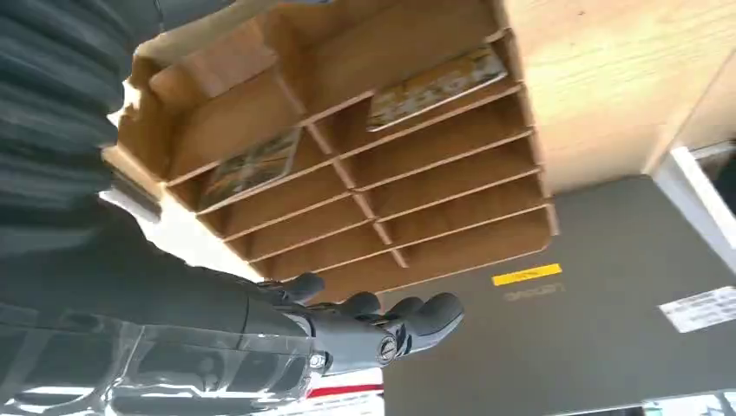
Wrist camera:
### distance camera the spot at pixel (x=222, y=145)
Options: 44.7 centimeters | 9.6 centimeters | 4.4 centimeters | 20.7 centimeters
20.7 centimeters

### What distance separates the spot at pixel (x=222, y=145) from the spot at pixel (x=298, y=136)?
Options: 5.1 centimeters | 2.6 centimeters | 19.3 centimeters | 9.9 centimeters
5.1 centimeters

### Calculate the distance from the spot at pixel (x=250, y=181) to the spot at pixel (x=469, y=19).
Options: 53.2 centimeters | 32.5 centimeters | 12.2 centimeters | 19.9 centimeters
12.2 centimeters

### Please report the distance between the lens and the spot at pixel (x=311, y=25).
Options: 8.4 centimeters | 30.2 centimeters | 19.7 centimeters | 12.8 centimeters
19.7 centimeters

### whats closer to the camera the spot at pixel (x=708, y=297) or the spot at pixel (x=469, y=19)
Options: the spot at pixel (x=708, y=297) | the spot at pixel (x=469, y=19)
the spot at pixel (x=469, y=19)

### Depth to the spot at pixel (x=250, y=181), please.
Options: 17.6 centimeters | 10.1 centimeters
17.6 centimeters

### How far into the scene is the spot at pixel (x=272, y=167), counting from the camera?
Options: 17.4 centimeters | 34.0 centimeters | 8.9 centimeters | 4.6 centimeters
17.4 centimeters

